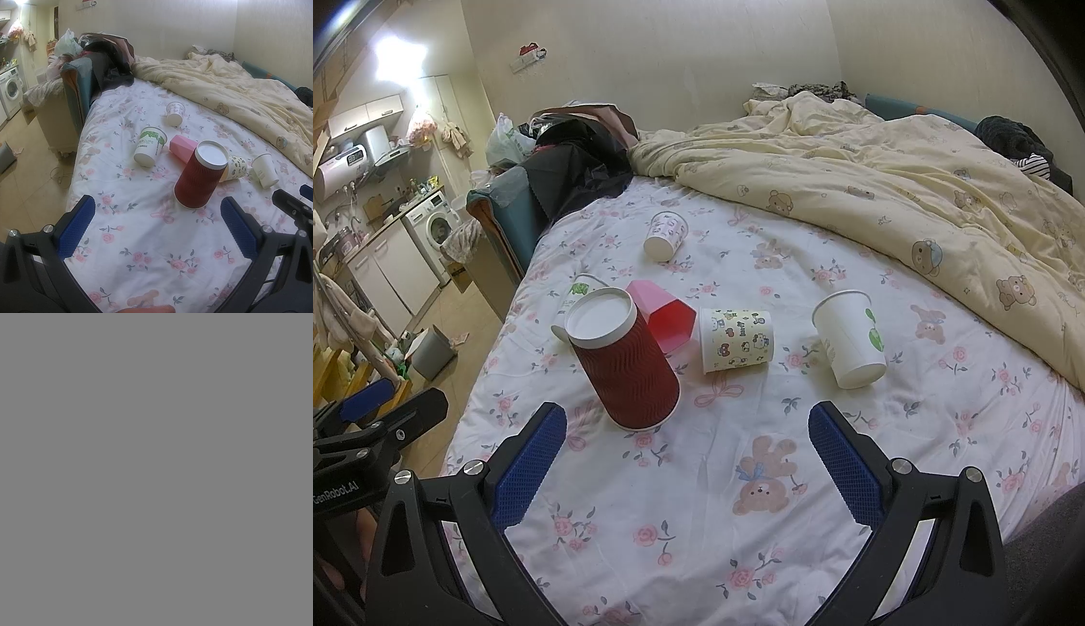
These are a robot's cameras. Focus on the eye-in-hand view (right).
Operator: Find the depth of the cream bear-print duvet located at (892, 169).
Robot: about 49.9 cm
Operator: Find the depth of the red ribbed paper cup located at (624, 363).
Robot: about 22.6 cm
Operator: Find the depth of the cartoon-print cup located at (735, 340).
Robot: about 27.5 cm
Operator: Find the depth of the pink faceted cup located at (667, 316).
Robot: about 32.8 cm
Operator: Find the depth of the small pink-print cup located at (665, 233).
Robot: about 47.0 cm
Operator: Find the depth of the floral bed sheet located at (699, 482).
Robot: about 22.9 cm
